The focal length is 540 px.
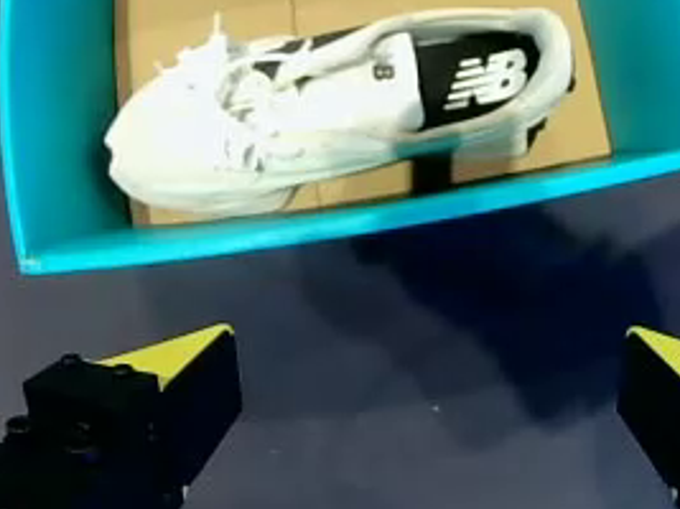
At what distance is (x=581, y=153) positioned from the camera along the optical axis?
0.34 meters

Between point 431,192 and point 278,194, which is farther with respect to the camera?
point 431,192

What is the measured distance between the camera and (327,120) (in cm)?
26.1

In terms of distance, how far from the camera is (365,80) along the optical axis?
10.08 inches

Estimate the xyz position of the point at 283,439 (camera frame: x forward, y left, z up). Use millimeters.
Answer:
(396, 46, -143)

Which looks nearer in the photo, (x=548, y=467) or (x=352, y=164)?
(x=352, y=164)

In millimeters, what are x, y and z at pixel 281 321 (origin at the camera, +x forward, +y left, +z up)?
(382, 42, -49)

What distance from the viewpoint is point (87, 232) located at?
314 mm

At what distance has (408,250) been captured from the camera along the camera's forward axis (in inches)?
14.51

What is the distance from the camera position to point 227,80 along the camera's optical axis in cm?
27.1

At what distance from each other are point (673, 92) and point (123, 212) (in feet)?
1.21

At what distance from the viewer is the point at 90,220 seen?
31.9cm

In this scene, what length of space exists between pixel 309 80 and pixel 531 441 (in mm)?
309

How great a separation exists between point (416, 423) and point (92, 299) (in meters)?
0.26

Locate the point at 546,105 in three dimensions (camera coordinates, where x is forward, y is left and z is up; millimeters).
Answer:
(256, -107, 76)

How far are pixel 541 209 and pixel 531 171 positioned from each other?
0.03 m

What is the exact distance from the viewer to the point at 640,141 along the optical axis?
29.7 centimetres

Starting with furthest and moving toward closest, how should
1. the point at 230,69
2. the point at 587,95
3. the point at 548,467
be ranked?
the point at 548,467
the point at 587,95
the point at 230,69

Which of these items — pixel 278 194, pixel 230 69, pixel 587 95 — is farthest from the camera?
pixel 587 95

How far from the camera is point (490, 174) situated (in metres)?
0.35

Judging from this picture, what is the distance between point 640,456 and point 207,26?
0.48m

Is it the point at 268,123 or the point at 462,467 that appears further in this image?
the point at 462,467

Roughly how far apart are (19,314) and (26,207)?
204 mm
